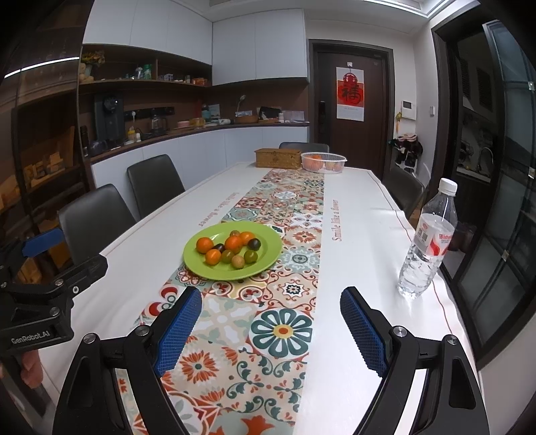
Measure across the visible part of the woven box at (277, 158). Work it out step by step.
Real span ≈ 25.3 cm
Opposite edges: (255, 158), (300, 159)
Apparent span = √((300 − 255)² + (159 − 158)²) = 45 px
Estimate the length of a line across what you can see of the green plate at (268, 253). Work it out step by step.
Real span ≈ 21.2 cm
Opposite edges: (183, 254), (281, 247)
Apparent span = √((281 − 183)² + (254 − 247)²) = 98 px
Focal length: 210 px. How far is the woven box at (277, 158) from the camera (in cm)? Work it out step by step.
Depth = focal length × real span ÷ apparent span = 210 × 25.3 ÷ 45 = 118.1 cm
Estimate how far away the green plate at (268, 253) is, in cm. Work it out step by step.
Depth = focal length × real span ÷ apparent span = 210 × 21.2 ÷ 98 = 45.4 cm
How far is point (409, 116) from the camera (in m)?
1.626
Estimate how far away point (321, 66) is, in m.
1.766
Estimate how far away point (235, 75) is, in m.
1.646
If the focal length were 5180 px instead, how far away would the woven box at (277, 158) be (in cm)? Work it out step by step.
Depth = focal length × real span ÷ apparent span = 5180 × 25.3 ÷ 45 = 2912.3 cm
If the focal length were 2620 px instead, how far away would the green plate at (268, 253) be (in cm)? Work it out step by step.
Depth = focal length × real span ÷ apparent span = 2620 × 21.2 ÷ 98 = 566.8 cm
